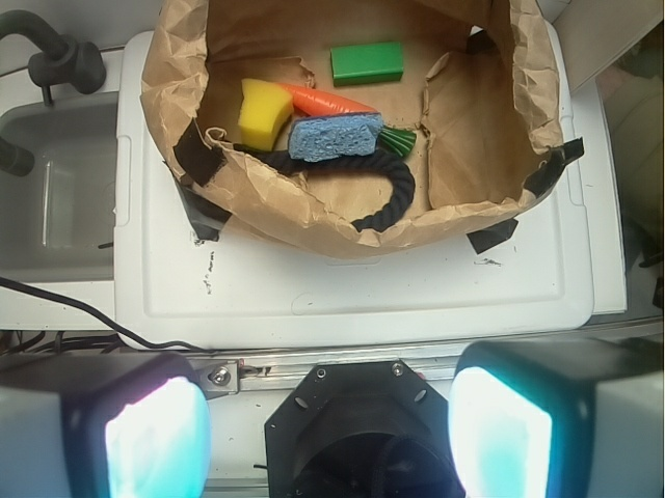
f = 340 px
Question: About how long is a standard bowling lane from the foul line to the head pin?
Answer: About 60 feet (18 metres)

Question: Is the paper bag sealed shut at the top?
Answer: No, the paper bag is wide open.

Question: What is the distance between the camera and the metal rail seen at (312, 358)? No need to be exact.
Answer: ~289 mm

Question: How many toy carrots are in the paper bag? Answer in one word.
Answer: One

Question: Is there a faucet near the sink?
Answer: Yes, there is a dark faucet by the sink.

